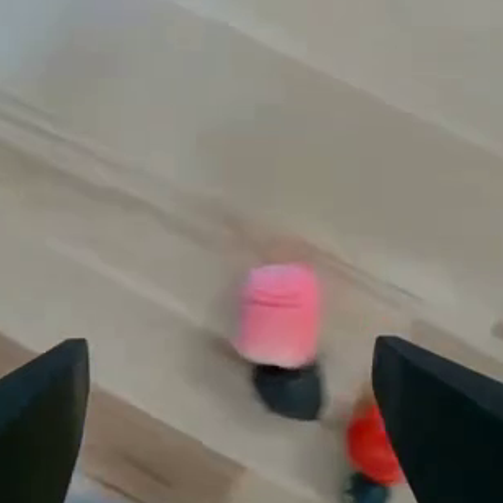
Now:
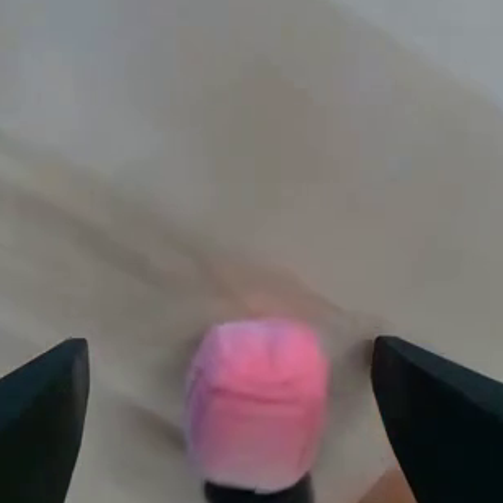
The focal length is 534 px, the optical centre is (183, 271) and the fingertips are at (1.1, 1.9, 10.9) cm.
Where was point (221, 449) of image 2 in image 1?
[253, 339]
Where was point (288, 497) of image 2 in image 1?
[303, 377]
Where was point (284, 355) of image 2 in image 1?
[293, 281]
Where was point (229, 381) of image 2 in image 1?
[256, 296]
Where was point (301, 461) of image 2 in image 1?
[307, 345]
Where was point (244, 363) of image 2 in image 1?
[266, 285]
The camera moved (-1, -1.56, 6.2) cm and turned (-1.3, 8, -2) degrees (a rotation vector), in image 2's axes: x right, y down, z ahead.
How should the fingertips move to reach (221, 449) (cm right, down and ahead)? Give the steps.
In image 1: (253, 339)
Lens distortion: small
With the camera's turn undone = (253, 339) rotated by (1.3, -8, 2) degrees = (176, 327)
Shift in y = 327 - 449 = -122 px
Pixels from centre = 327 - 271 = 56 px
Depth = (focal length × move down - pixels from centre × move ahead) / shift = (534 × (-1.56) - 56 × 6.2) / (-122) = (-833.04 - 347.2) / (-122) = -1180.24 / (-122) = 9.7 cm
Right of the camera = (x - centre x) × depth / focal length = (221 - 183) × 9.7 / 534 = 0.7 cm
Down from the camera = (y - centre y) × depth / focal length = (449 - 271) × 9.7 / 534 = 3.2 cm
Offset = (right, down, depth) - fingertips = (0.7, 3.2, 9.7) - (1.1, 1.9, 10.9) = (-0.4, 1.3, -1.2) cm
Between the fingers? yes
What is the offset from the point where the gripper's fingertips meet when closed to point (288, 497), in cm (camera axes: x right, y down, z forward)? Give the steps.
In image 1: (303, 377)
Lens distortion: small
With the camera's turn undone = (303, 377) rotated by (1.3, -8, 2) degrees = (223, 365)
Shift in y = 365 - 497 = -132 px
Pixels from centre = 365 - 271 = 94 px
Depth = (focal length × move down - pixels from centre × move ahead) / shift = (534 × (-1.56) - 94 × 6.2) / (-132) = (-833.04 - 582.8) / (-132) = -1415.84 / (-132) = 10.7 cm
Right of the camera = (x - centre x) × depth / focal length = (288 - 183) × 10.7 / 534 = 2.1 cm
Down from the camera = (y - centre y) × depth / focal length = (497 - 271) × 10.7 / 534 = 4.5 cm
Offset = (right, down, depth) - fingertips = (2.1, 4.5, 10.7) - (1.1, 1.9, 10.9) = (1.0, 2.6, -0.2) cm
Between the fingers? no
